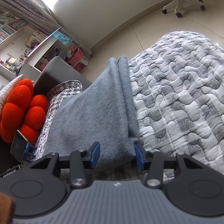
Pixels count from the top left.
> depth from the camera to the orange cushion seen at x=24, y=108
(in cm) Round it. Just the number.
54
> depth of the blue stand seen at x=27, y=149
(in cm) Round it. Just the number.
46
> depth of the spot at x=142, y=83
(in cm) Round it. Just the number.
22
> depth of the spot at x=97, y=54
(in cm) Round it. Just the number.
185
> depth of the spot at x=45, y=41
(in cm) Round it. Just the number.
122
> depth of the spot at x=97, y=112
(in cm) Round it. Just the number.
23
